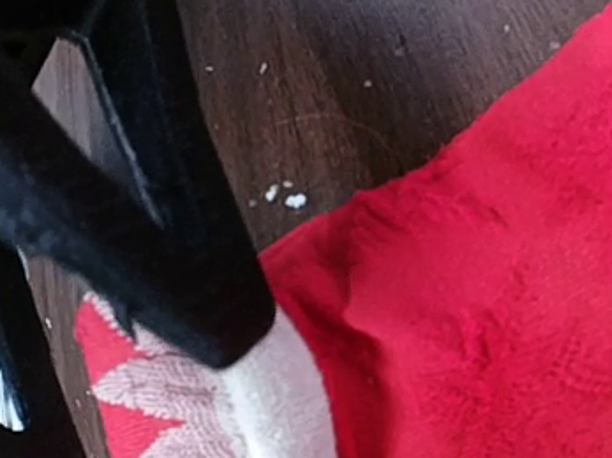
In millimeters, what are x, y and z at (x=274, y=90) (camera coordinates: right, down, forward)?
(-6, -29, 123)

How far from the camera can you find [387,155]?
103 millimetres

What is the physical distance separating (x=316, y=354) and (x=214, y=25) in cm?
8.6

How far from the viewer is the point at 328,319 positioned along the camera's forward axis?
97 mm

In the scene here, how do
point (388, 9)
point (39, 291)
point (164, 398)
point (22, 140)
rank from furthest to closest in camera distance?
point (39, 291), point (388, 9), point (164, 398), point (22, 140)

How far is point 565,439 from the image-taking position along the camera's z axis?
7.0cm

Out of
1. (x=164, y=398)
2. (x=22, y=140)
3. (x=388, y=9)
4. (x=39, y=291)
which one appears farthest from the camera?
(x=39, y=291)

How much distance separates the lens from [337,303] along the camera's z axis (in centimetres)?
9.6

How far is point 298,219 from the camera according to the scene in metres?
0.114

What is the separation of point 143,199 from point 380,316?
39 millimetres

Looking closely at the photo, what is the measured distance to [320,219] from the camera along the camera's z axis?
107 millimetres

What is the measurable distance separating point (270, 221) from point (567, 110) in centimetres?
6.2

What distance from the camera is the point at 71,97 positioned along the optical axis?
0.612 feet

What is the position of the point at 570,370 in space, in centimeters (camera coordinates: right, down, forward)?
(3.4, 1.8, 7.1)

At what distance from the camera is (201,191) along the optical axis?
8.2 cm

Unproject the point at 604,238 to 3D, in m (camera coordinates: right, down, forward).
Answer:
(0.038, 0.001, 0.071)

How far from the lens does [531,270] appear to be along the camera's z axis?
0.251ft

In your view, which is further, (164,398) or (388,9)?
(388,9)

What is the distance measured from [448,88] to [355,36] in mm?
24

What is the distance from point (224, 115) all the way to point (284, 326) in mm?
64

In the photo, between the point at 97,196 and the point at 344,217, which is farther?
the point at 344,217

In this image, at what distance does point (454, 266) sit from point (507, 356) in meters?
0.015

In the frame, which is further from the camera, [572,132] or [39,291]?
[39,291]
